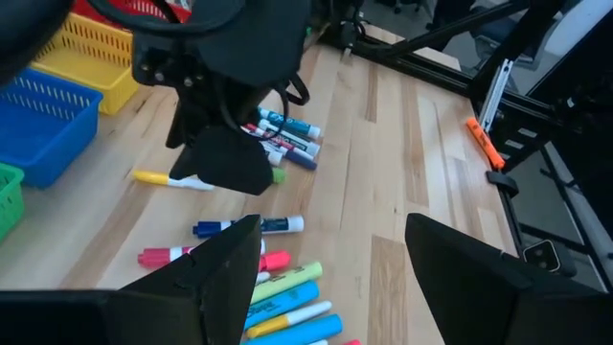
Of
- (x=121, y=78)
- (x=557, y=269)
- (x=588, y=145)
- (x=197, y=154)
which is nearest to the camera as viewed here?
(x=197, y=154)

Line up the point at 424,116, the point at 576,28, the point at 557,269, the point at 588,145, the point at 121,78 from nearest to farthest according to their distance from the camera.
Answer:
the point at 121,78, the point at 557,269, the point at 424,116, the point at 588,145, the point at 576,28

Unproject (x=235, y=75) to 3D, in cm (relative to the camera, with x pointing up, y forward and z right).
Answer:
(5.6, 17.4, -4.1)

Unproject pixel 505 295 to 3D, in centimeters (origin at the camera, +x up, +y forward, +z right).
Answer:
(-2.4, 6.1, 3.9)

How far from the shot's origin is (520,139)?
2.493 ft

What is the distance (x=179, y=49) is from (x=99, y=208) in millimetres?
211

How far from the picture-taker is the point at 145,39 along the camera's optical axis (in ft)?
0.646

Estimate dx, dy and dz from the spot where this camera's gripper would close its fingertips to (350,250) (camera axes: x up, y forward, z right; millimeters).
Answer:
(-72, 266, 40)

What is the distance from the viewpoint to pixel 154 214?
33.3cm

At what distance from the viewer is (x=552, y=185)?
2.256m

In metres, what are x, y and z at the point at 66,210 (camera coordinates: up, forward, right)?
(-0.035, 0.308, -0.243)

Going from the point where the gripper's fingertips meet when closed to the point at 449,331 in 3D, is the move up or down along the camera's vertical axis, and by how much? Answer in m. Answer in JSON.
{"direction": "down", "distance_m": 0.022}

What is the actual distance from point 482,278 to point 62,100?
1.432 feet

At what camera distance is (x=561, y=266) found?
393 mm

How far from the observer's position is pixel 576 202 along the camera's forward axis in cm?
214.2

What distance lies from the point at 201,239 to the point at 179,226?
2.8cm

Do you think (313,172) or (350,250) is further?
(313,172)

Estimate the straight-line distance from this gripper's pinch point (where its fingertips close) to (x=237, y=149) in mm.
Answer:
140

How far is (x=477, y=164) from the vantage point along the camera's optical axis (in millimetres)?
564

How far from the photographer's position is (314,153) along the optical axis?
444 mm

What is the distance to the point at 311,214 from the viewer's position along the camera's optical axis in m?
0.393

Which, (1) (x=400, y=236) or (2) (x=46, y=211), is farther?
(1) (x=400, y=236)

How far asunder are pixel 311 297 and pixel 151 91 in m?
0.356

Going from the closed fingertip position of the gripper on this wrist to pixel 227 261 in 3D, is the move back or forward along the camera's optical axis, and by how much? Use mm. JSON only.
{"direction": "back", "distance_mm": 37}

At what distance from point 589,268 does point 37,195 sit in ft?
8.421

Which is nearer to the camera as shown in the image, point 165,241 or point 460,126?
point 165,241

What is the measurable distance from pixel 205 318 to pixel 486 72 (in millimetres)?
773
